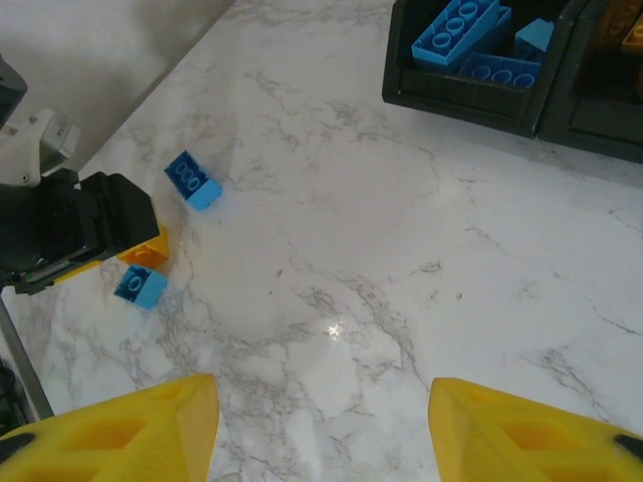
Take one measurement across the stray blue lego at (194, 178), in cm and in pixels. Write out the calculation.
True size ≈ 3.1 cm
Endpoints: (180, 193), (204, 170)
Size in the image = √((204 - 180)² + (193 - 170)²) = 33 px
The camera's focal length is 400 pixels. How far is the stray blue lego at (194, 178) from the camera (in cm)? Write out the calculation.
Depth = focal length × true size / size in the image = 400 × 3.1 / 33 = 37.6 cm
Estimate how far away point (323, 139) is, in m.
0.359
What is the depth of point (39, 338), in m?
0.388
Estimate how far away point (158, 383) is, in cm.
30.7
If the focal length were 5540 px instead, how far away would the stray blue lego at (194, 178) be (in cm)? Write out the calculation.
Depth = focal length × true size / size in the image = 5540 × 3.1 / 33 = 520.4 cm
